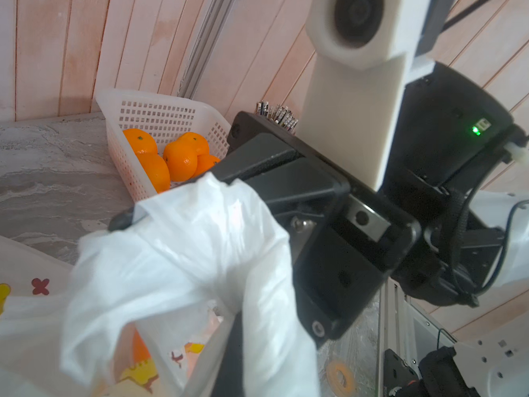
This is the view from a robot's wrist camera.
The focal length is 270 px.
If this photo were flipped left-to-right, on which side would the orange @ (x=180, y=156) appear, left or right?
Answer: right
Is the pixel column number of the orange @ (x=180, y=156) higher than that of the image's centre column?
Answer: no
